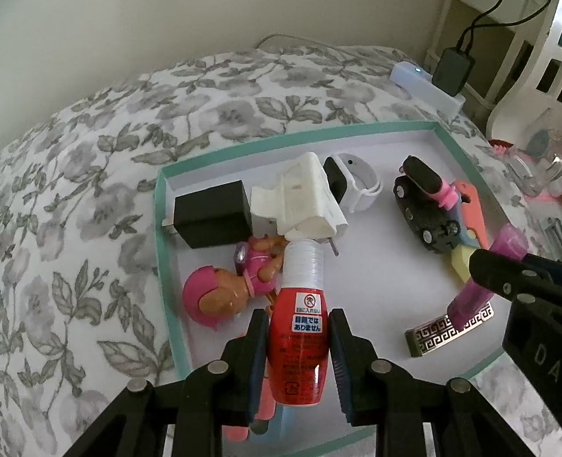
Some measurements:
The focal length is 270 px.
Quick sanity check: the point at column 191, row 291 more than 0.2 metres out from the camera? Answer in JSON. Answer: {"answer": false}
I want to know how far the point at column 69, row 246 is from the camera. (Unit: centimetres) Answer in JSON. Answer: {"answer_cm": 20.9}
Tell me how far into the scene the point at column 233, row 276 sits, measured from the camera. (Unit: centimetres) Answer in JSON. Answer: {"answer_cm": 16.1}
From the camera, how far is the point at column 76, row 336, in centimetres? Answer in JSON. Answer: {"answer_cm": 16.7}
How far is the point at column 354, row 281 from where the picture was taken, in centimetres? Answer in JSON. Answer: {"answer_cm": 18.8}
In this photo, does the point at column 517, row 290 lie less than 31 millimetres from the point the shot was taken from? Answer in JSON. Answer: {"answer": false}
